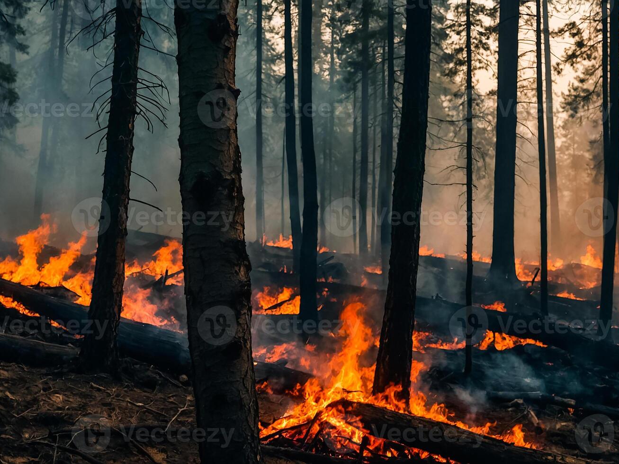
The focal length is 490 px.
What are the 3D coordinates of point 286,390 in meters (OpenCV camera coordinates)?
(-0.36, 2.51, 7.68)

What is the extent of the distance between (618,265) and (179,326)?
2581cm

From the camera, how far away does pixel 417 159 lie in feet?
24.0

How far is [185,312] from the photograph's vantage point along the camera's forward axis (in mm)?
13392

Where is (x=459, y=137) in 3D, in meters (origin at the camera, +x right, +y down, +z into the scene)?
(12.77, -8.08, 41.28)

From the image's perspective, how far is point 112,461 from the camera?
4.74 metres

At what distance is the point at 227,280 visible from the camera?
3304mm

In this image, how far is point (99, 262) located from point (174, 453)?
10.3 ft

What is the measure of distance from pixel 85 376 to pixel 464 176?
43.4m

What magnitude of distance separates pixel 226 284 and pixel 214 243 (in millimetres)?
287

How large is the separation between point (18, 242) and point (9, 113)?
13295 millimetres

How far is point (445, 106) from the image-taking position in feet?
128

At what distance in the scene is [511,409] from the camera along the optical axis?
786 centimetres

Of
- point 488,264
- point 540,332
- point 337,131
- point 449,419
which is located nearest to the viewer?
point 449,419

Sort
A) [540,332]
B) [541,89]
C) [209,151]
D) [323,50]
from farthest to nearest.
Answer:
[323,50], [541,89], [540,332], [209,151]

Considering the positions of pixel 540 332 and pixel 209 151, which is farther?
pixel 540 332

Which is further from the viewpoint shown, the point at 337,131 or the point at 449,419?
the point at 337,131

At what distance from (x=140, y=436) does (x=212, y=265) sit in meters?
3.08

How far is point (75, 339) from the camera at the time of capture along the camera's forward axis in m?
8.58

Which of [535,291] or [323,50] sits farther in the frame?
[323,50]

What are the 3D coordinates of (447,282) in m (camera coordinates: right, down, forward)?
(5.44, 2.01, 19.16)

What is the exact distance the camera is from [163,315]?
1286 centimetres

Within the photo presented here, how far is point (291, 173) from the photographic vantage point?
1888cm
